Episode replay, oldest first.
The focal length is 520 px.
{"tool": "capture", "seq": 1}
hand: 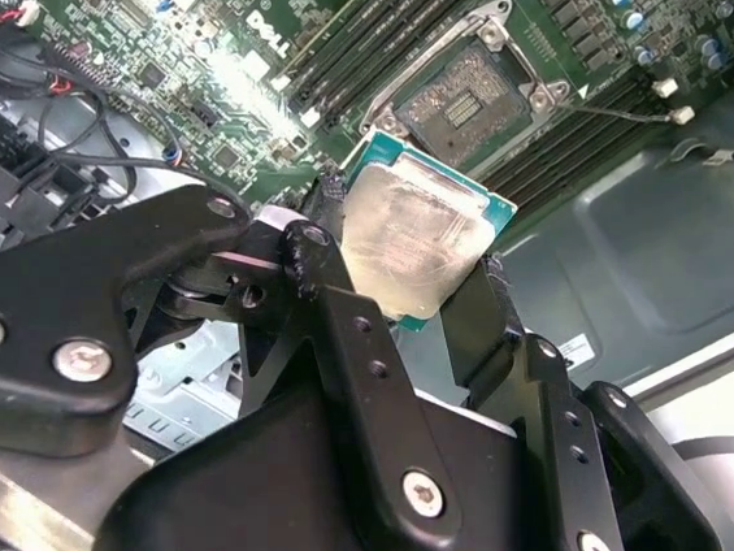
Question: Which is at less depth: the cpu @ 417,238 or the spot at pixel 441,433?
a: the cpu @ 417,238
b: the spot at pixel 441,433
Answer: b: the spot at pixel 441,433

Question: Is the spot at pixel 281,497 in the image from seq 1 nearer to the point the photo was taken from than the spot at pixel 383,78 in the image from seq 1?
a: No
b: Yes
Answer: b: Yes

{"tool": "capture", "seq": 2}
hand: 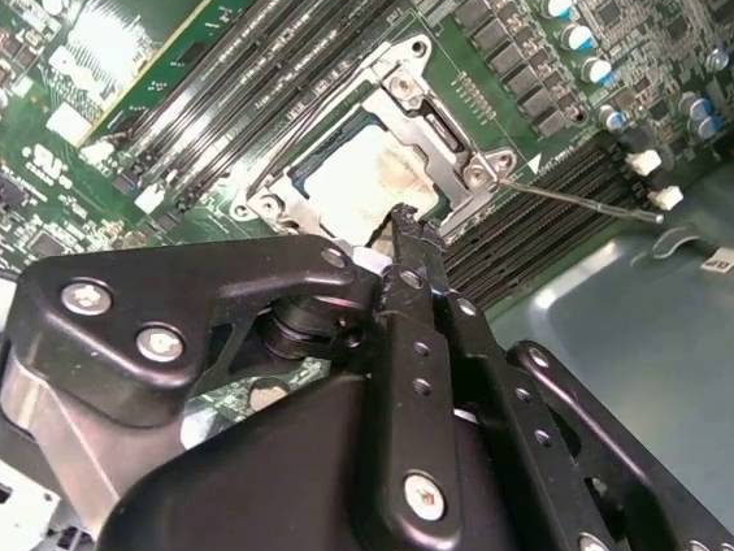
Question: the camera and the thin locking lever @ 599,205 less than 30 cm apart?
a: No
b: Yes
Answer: b: Yes

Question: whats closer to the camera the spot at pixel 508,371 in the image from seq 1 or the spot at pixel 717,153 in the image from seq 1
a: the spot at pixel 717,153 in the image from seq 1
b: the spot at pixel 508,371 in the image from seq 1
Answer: b: the spot at pixel 508,371 in the image from seq 1

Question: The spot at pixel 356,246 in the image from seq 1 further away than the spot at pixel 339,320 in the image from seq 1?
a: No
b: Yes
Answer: b: Yes

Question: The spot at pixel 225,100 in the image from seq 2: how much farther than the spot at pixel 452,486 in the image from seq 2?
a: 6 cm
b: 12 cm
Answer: b: 12 cm

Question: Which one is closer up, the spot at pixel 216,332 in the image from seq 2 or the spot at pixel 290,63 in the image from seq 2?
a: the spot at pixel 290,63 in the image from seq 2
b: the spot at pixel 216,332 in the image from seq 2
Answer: b: the spot at pixel 216,332 in the image from seq 2

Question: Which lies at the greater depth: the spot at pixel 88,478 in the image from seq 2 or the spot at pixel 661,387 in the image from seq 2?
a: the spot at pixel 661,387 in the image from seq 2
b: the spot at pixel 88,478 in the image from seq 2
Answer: a: the spot at pixel 661,387 in the image from seq 2

